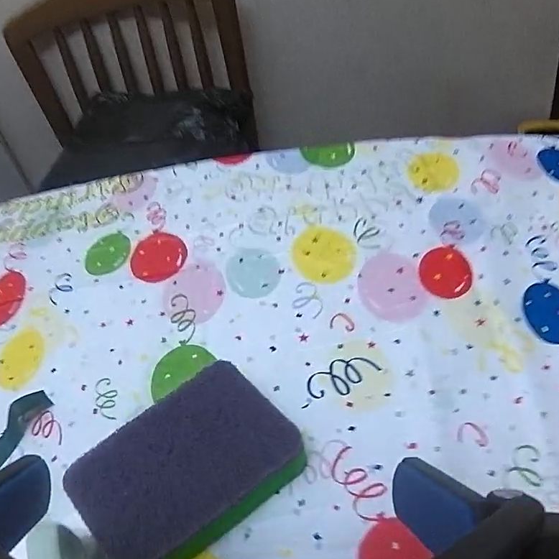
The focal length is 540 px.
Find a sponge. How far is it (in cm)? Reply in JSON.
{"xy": [190, 468], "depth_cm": 24.9}
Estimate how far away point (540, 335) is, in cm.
28.1
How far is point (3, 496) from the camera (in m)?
0.108
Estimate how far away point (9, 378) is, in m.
0.346
